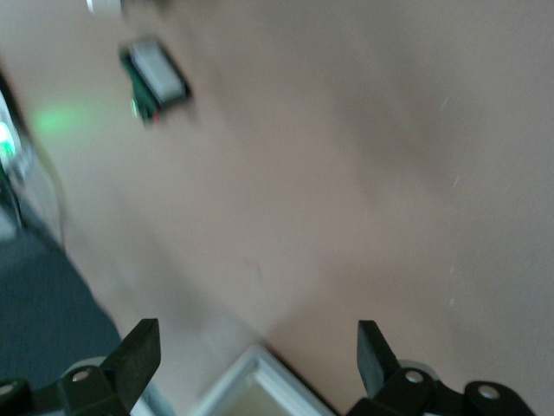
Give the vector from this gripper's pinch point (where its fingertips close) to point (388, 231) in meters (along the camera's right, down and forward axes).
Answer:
(0.081, -0.049, 0.055)

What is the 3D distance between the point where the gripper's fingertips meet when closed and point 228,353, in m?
0.304

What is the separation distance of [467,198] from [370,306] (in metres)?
0.115

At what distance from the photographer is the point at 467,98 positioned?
6.34 inches

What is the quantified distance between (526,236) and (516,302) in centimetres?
4.5

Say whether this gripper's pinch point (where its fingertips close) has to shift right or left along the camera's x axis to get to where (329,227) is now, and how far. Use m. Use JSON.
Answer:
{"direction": "right", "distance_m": 0.047}

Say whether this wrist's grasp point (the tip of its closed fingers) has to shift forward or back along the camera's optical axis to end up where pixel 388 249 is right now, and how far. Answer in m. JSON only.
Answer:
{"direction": "forward", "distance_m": 0.062}

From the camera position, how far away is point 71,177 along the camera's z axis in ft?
1.519

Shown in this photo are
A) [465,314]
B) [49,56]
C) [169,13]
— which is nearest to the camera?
[465,314]

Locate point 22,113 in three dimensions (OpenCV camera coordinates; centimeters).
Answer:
(-35.8, -13.7, 46.2)

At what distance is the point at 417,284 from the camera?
225 mm

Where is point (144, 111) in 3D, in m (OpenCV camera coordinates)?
(-0.113, -0.083, 0.277)

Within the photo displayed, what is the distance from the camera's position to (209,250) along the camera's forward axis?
35.0 centimetres

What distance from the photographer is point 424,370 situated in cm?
10.7

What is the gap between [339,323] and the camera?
0.288 metres

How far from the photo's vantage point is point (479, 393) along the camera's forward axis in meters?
0.095

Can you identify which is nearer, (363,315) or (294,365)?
(363,315)

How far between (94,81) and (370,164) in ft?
0.938

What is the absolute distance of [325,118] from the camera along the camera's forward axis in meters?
0.208

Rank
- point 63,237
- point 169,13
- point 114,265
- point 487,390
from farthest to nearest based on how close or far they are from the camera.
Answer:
point 63,237 → point 114,265 → point 169,13 → point 487,390

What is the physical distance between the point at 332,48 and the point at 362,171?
0.073 meters

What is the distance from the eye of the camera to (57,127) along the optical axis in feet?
1.371

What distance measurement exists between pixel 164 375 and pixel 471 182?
653mm

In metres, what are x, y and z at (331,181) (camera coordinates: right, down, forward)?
(0.035, -0.020, 0.227)

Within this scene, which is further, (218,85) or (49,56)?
(49,56)

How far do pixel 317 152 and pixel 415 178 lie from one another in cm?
6.4

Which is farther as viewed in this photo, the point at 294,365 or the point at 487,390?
the point at 294,365
